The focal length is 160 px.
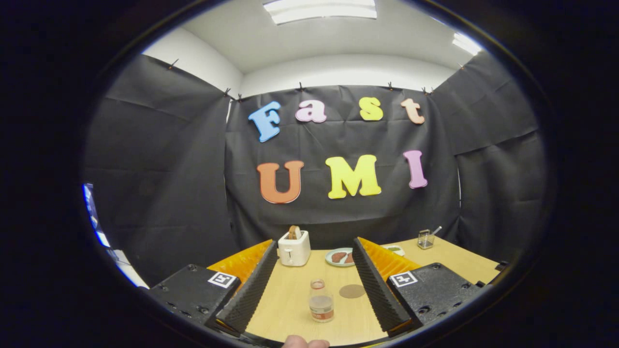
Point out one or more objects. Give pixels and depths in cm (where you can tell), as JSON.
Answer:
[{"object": "coaster", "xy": [352, 291]}, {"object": "table", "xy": [285, 304]}, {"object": "toaster", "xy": [294, 247], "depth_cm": 65.4}, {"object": "ceiling lights", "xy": [319, 10]}, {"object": "bottle", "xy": [320, 301]}]

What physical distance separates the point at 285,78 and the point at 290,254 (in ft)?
6.224

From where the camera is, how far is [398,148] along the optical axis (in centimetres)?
96.9

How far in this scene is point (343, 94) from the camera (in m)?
1.087

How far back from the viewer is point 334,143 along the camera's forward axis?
1032mm

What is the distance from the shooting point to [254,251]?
11.3 centimetres

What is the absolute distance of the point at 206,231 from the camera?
73.7 centimetres

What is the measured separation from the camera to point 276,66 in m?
1.491

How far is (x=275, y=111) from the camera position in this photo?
111.0cm

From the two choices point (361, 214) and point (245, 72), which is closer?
point (361, 214)

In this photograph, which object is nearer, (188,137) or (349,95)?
(188,137)

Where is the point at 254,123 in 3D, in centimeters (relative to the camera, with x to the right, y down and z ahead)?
(-47.6, -48.4, 110.9)

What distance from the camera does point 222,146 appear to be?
3.239ft

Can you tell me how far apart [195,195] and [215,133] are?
1.775ft

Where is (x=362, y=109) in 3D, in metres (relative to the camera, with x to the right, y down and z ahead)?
(0.375, -0.580, 1.050)

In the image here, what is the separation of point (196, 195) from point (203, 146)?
367mm

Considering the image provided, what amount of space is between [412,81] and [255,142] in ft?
5.989

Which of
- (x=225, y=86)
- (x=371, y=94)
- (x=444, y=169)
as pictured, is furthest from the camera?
(x=225, y=86)
